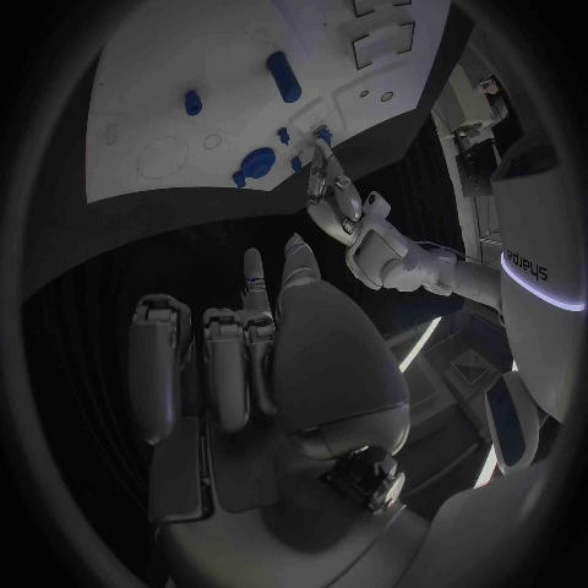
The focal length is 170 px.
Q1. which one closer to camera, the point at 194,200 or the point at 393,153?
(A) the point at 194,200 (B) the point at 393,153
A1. A

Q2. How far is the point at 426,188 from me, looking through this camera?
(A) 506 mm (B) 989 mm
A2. B

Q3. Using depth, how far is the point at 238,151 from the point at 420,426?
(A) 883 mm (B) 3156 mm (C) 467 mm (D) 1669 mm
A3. B

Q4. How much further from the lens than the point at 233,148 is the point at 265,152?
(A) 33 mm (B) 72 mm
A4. A

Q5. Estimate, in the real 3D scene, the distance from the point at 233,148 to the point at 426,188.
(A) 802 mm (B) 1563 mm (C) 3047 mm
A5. B

